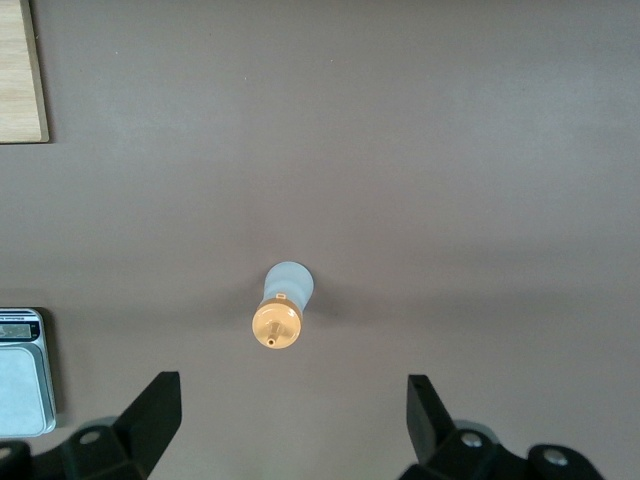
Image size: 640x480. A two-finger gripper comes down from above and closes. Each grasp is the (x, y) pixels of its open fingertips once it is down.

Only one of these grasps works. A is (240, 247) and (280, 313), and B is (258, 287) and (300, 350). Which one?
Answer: B

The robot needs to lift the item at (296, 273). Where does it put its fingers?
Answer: [[247, 306], [311, 326]]

